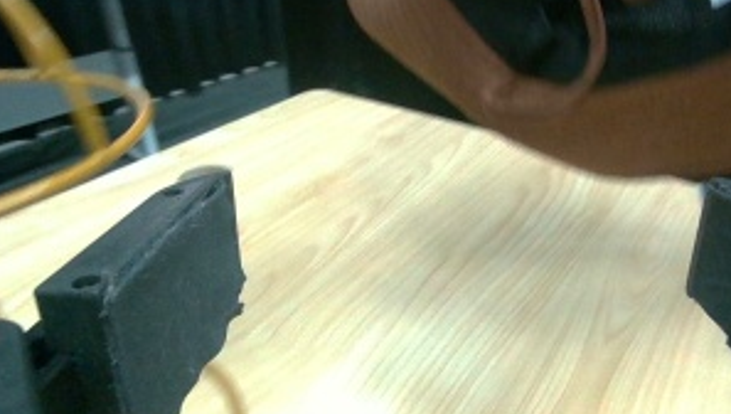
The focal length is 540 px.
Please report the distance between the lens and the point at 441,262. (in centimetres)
40.5 centimetres.
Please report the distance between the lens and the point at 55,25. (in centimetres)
183.2 centimetres.
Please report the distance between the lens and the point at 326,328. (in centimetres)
35.3 centimetres.
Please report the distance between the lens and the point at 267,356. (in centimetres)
33.7 centimetres.
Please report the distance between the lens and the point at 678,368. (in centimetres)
30.3 centimetres.
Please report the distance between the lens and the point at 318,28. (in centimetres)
154.3 centimetres.
